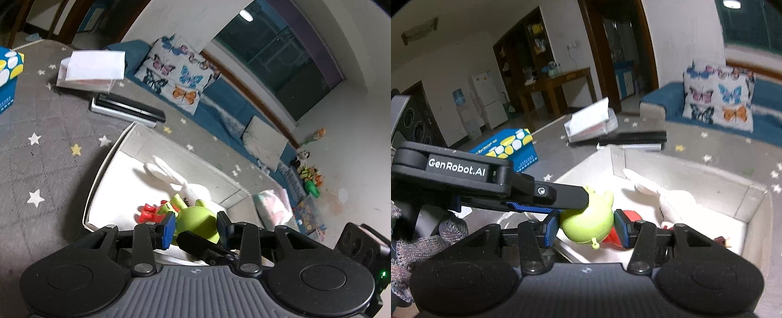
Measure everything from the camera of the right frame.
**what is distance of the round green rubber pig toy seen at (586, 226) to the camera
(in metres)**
0.126 m

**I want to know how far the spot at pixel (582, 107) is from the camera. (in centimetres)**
282.0 cm

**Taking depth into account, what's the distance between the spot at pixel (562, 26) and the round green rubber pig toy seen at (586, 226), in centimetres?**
292.0 cm

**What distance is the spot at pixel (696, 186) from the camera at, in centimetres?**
23.4 cm

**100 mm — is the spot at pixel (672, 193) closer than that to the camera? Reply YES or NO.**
NO

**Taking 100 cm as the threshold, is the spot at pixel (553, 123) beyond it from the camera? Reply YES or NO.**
NO

